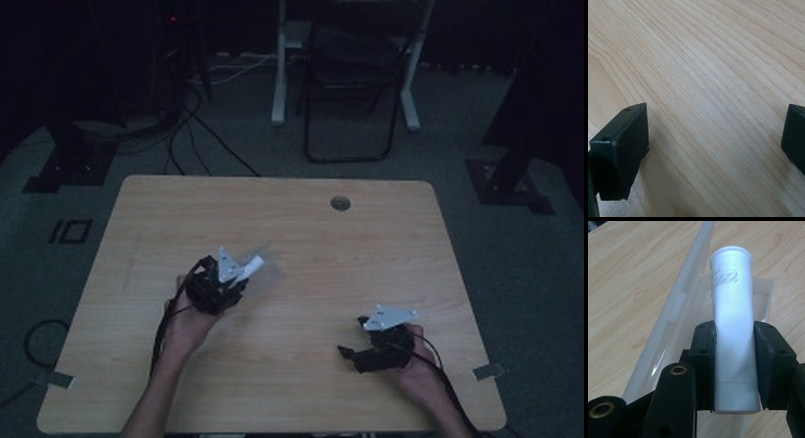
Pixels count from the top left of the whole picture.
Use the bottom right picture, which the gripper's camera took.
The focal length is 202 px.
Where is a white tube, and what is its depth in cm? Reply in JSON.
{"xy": [732, 332], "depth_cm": 9.6}
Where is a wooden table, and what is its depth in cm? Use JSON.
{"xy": [588, 314], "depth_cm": 23.9}
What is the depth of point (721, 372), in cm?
9.1
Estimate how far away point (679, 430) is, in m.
0.049
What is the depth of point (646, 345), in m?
0.100
